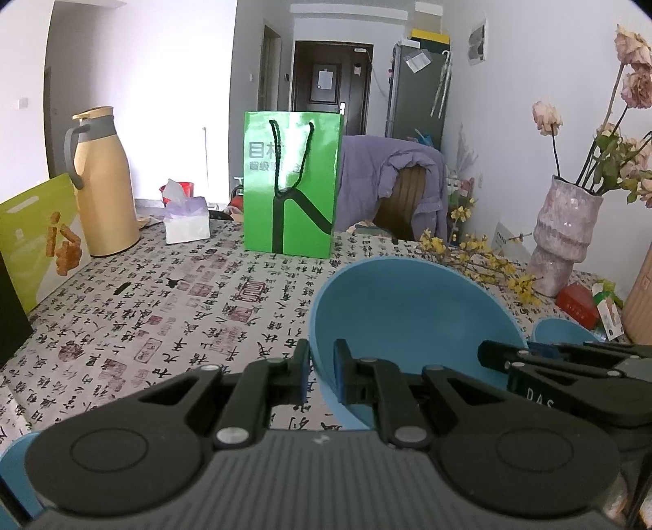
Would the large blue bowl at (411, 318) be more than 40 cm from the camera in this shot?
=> No
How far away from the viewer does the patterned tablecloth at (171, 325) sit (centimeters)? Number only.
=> 41.2
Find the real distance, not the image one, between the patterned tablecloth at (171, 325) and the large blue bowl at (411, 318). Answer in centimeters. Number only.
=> 34.6
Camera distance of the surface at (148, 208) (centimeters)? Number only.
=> 309.6
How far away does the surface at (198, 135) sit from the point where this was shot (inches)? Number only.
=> 105.2
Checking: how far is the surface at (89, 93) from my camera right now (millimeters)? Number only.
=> 2425
